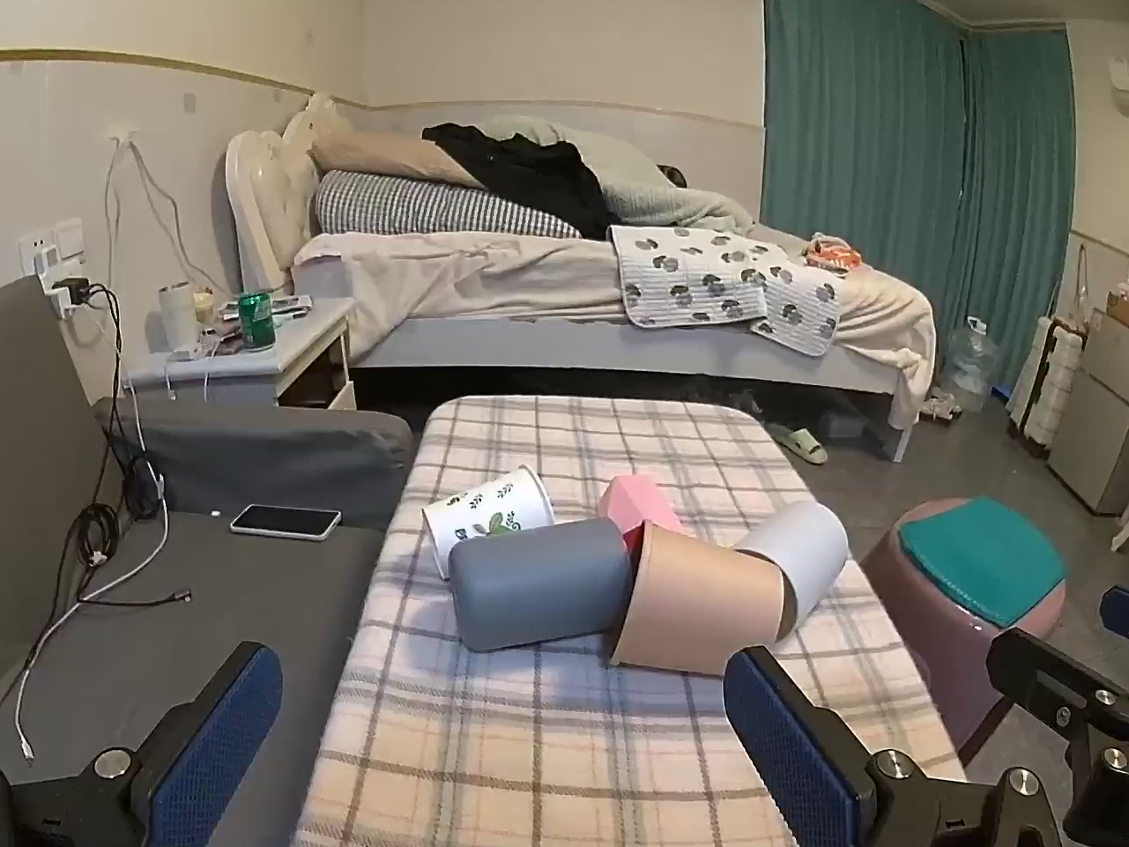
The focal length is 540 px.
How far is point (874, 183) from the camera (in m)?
2.23
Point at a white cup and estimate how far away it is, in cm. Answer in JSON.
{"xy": [513, 501], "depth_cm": 36.5}
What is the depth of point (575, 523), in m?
0.33
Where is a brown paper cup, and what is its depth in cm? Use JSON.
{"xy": [704, 601], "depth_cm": 27.2}
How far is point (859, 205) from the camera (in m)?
2.33
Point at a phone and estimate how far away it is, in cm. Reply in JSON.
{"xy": [258, 517], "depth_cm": 76.3}
